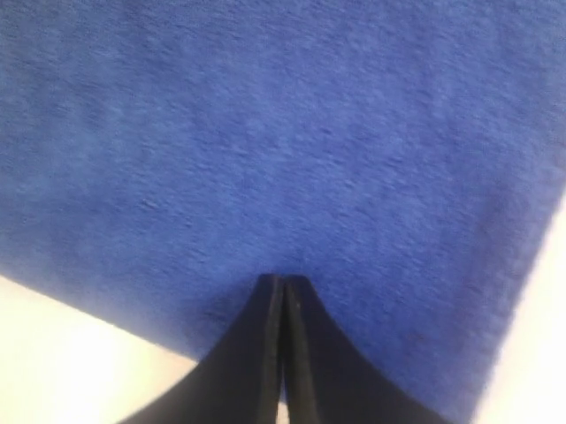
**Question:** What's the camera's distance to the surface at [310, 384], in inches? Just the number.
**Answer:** 2.7

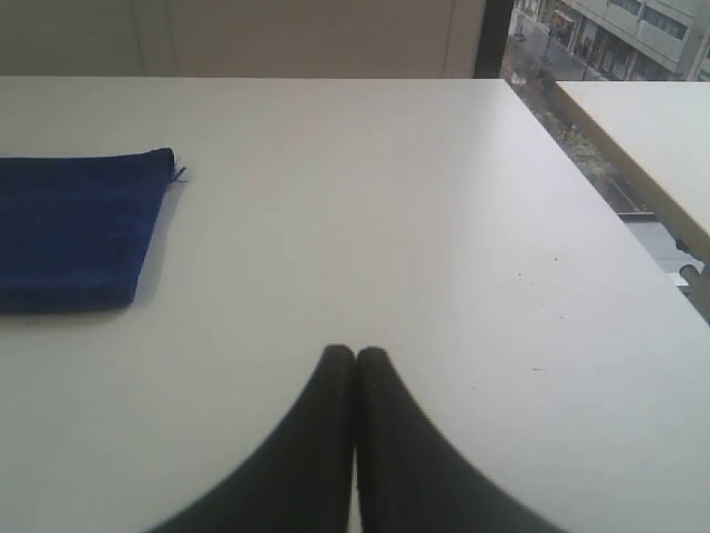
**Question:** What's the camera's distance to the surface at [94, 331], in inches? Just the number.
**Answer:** 13.7

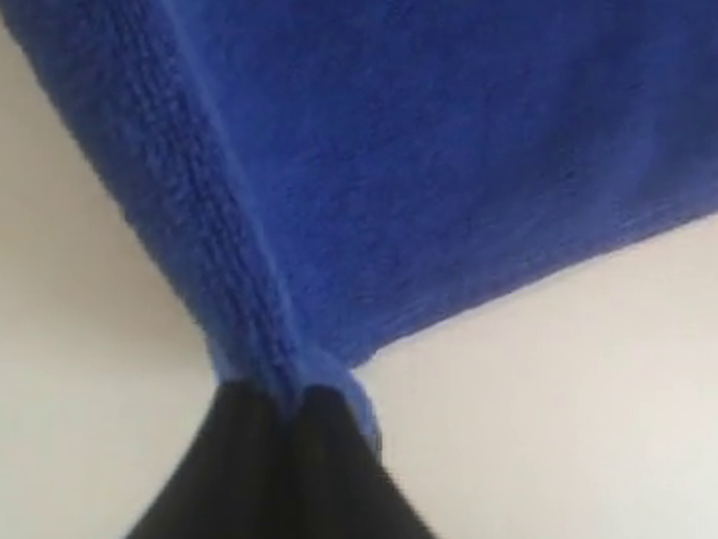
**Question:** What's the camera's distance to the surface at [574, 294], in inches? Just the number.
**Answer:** 9.4

